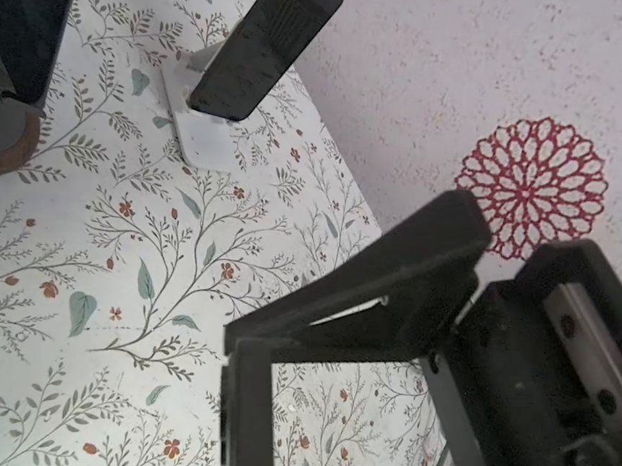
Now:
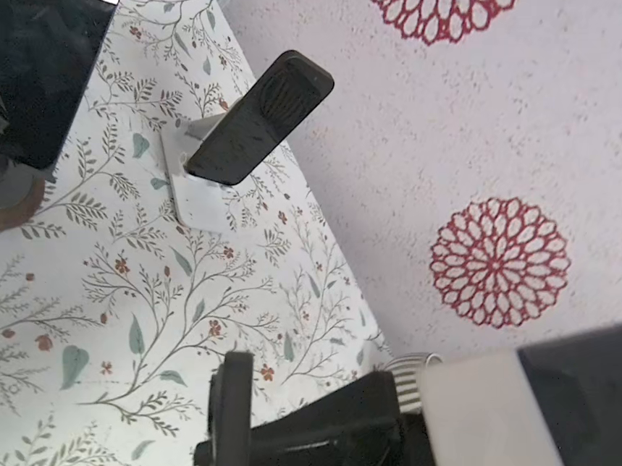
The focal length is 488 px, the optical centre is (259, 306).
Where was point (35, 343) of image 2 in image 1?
[41, 290]
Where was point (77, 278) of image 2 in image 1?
[80, 222]
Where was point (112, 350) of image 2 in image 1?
[121, 296]
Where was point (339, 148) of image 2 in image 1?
[354, 78]
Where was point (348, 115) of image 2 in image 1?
[363, 39]
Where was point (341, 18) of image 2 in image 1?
out of view
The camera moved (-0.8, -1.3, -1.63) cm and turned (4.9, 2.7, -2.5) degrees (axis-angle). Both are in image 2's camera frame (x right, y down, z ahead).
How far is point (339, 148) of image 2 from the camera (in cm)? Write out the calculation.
In image 1: (354, 78)
Lens distortion: small, but non-square pixels can throw off triangulation
Depth ≈ 72.6 cm
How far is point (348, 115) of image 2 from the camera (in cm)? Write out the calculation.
In image 1: (363, 39)
Lens distortion: small, but non-square pixels can throw off triangulation
Depth ≈ 70.3 cm
